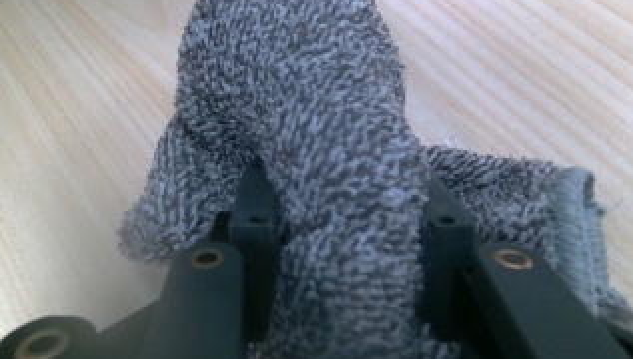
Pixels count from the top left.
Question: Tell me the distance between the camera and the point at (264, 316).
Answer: 0.077 meters

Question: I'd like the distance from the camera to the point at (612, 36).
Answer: 0.140 meters

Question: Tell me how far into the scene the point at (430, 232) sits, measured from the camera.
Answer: 0.075 meters

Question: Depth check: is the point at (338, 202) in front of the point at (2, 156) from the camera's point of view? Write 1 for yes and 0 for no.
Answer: 1

